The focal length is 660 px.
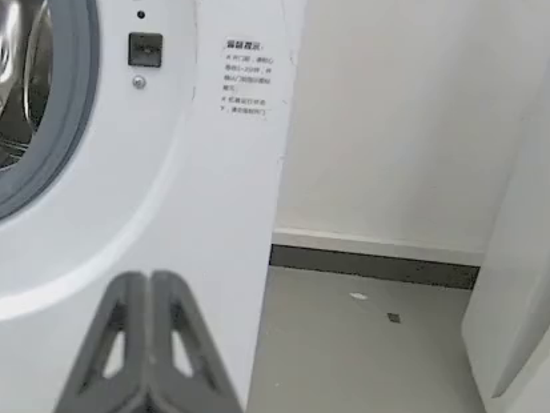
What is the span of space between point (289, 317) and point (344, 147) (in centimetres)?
26.2

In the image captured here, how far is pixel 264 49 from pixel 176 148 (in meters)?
0.092

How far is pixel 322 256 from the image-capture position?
42.38 inches

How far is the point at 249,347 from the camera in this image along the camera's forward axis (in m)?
0.526

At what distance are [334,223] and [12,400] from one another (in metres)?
0.613

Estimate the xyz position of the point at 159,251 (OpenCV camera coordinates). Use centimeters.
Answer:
(-8.5, 3.3, 48.1)

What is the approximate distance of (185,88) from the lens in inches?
17.27

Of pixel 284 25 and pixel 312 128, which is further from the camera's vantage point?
pixel 312 128

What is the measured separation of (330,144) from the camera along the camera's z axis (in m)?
0.995

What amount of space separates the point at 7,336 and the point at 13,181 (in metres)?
0.142

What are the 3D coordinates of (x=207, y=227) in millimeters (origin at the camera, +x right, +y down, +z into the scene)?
(-48, 15, 472)

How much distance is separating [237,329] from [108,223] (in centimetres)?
13.2

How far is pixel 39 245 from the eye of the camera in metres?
0.503

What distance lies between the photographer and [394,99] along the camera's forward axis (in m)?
0.964

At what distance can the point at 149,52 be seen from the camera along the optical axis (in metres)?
0.432

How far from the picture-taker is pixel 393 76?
95.1 centimetres

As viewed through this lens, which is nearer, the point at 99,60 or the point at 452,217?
the point at 99,60

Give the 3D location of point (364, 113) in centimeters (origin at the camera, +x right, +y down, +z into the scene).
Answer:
(12.1, -12.9, 97.4)

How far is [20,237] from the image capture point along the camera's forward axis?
19.71 inches

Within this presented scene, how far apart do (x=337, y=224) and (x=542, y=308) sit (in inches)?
14.32

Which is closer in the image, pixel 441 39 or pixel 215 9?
pixel 215 9
